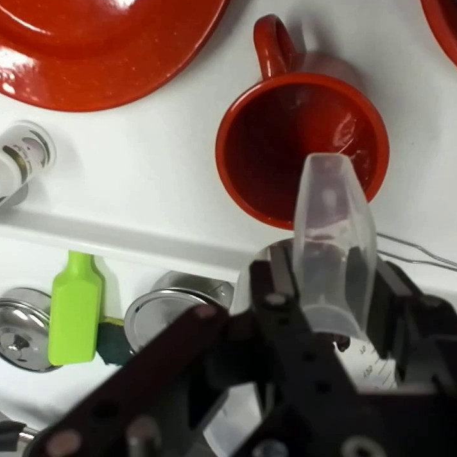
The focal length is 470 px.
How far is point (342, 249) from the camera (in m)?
0.148
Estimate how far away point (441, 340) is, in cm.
10.2
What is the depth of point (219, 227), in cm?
38.6
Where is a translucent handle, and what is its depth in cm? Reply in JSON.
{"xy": [328, 206], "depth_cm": 16.2}
